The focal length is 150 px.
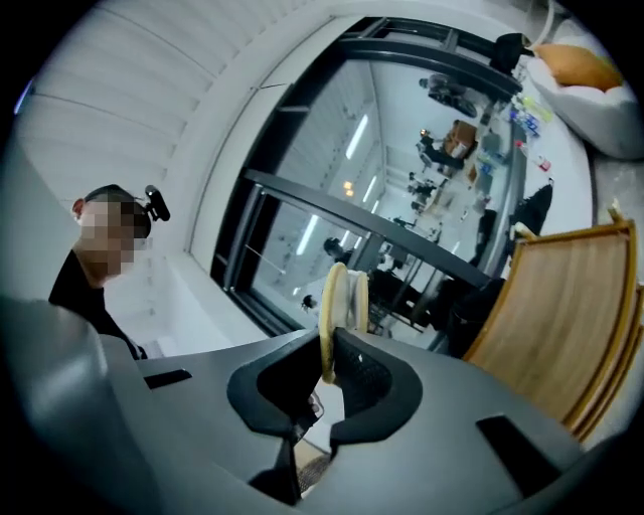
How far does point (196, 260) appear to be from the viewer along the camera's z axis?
3.922 feet

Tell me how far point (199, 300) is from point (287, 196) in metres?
0.949

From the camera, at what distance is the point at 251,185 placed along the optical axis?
1004mm

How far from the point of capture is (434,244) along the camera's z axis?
0.593m

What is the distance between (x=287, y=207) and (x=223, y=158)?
766 millimetres

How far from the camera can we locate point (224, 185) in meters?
1.009

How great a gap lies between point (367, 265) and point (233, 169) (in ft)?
3.897

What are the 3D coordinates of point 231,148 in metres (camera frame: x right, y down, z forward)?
(-0.808, -0.907, 0.997)

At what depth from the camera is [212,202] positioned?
3.516ft

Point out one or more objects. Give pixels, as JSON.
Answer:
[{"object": "wooden board", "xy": [562, 311]}, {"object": "slipper", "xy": [338, 293]}]

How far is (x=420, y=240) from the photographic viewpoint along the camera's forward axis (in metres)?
0.614

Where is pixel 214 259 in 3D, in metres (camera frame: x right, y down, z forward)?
(-0.940, 0.027, 1.095)

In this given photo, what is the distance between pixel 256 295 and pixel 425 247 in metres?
1.215

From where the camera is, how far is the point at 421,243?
61.3 cm

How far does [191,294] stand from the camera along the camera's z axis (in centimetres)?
87.3

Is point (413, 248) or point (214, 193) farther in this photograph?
point (214, 193)

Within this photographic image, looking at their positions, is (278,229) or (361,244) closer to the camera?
(361,244)

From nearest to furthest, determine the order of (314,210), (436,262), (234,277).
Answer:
(436,262) < (314,210) < (234,277)
